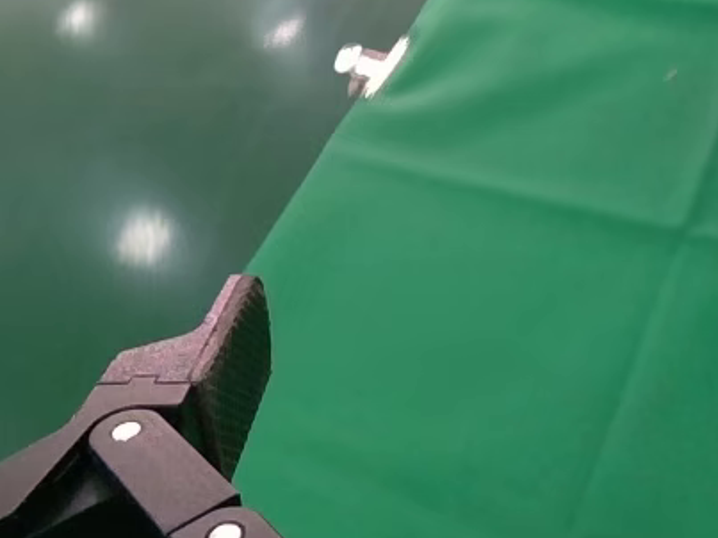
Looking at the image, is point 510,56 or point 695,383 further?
point 510,56

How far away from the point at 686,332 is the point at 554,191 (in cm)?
15.8

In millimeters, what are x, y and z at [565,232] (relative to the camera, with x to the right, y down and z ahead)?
(161, -28, 588)

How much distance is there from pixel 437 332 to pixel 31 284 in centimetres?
34.7

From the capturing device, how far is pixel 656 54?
0.666 metres

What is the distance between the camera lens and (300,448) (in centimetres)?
54.5

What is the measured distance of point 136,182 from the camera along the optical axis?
720 mm

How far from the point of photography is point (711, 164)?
0.591 m

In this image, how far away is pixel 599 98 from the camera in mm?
654

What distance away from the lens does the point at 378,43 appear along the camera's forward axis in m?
0.754

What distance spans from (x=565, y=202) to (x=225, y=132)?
12.59 inches

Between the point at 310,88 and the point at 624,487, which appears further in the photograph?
the point at 310,88

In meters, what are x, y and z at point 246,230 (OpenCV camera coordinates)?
(-0.090, -0.032, 0.661)

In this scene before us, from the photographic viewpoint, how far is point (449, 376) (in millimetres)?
546

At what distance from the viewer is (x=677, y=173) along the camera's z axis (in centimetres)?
59.2

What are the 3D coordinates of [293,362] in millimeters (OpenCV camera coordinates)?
(-46, 69, 584)

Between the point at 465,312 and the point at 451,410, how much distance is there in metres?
0.077

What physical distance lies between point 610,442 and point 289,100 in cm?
42.9

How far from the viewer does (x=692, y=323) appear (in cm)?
52.1

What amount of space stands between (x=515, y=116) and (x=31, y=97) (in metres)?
0.488

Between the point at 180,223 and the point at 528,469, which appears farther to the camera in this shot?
the point at 180,223
